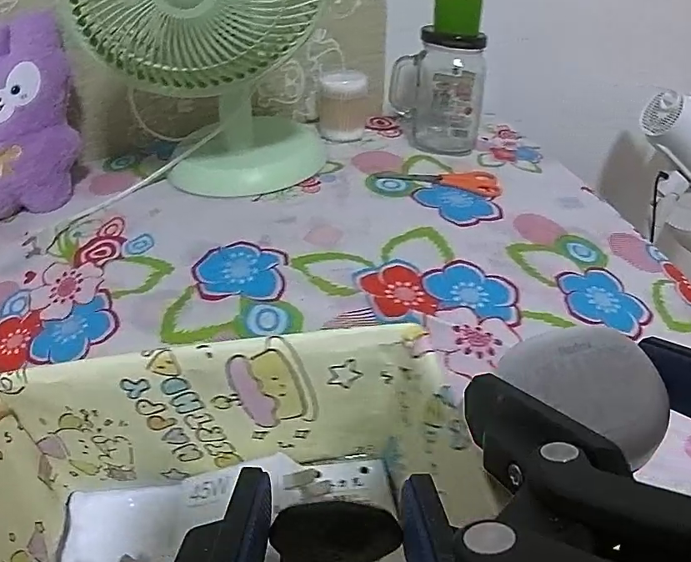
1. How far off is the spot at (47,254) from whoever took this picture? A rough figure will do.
The estimated depth of the spot at (47,254) from the camera is 16 inches.
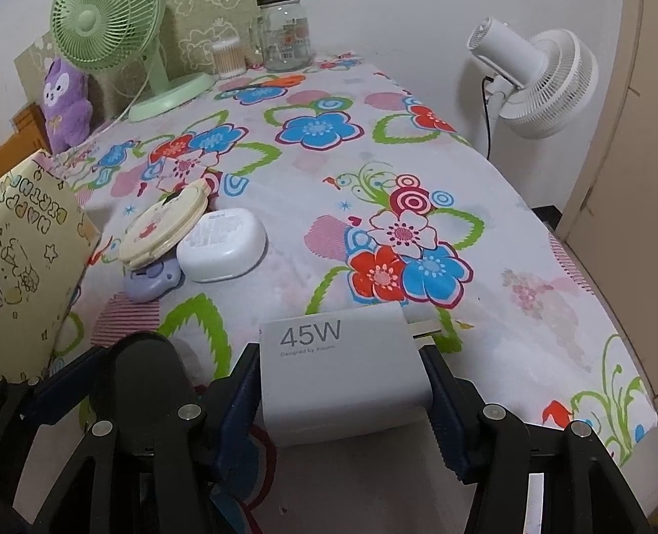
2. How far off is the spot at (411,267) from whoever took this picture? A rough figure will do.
The estimated depth of the spot at (411,267) from the camera is 6 inches.
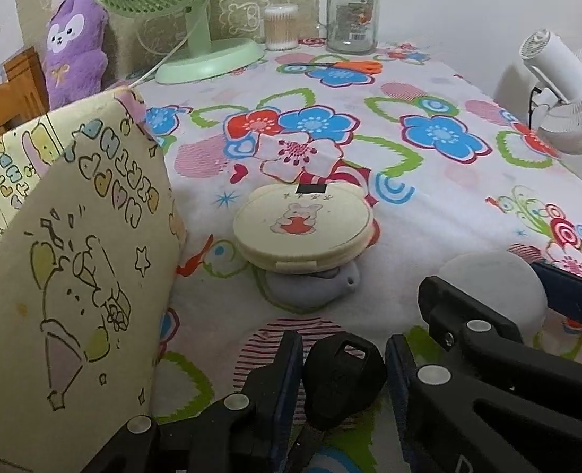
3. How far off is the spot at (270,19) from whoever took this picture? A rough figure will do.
The estimated depth of the spot at (270,19) from the camera is 17 inches.
